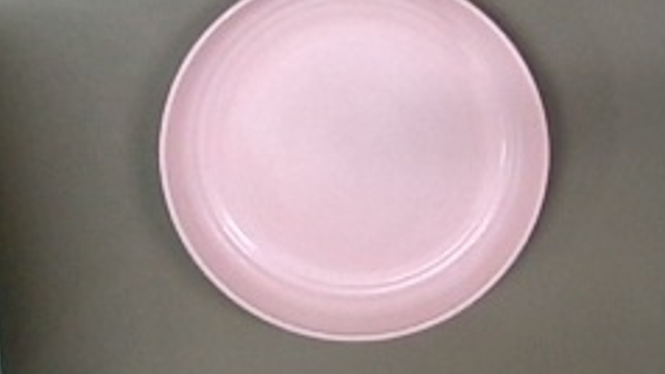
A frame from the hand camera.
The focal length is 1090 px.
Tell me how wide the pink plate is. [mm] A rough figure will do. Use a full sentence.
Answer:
The physical width of the pink plate comes out to 196 millimeters.
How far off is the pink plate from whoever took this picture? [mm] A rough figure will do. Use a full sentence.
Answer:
The range from the camera to the pink plate is 570 millimeters.
